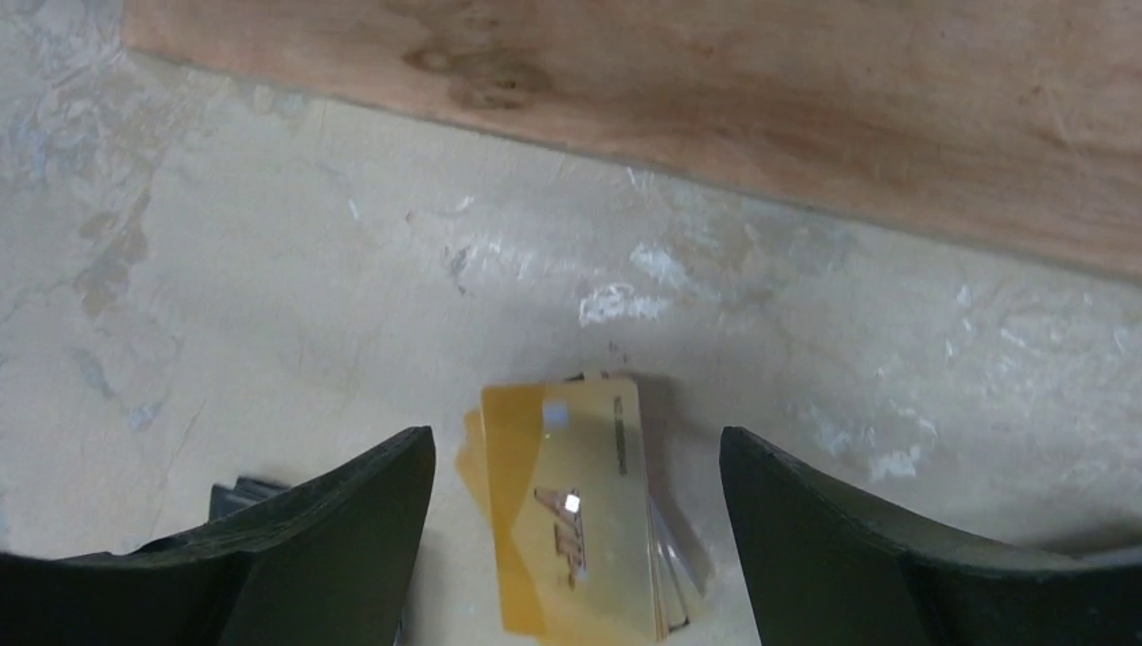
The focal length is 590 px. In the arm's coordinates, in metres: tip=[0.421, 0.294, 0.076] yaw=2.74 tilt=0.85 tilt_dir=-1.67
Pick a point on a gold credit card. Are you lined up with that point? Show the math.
Gold credit card: pixel (564, 454)
Where the gripper would land, going straight down: (616, 412)
Offset right in the picture ≈ -0.018 m
Offset up in the picture ≈ -0.014 m
Picture right, in the arm's axes = (cos(yaw), sin(yaw)) = (cos(2.74), sin(2.74)) = (-0.920, 0.391)
Picture up, in the arm's axes = (-sin(yaw), cos(yaw)) = (-0.391, -0.920)
Move = offset right * picture right + offset up * picture up = -0.018 * (-0.920, 0.391) + (-0.014) * (-0.391, -0.920) = (0.022, 0.006) m
New position = tip + move = (0.421, 0.294) + (0.022, 0.006) = (0.443, 0.300) m
Length of the move = sqrt(0.022^2 + 0.006^2) = 0.023 m
Lined up (within 0.02 m)? 0.023 >= 0.02, so no
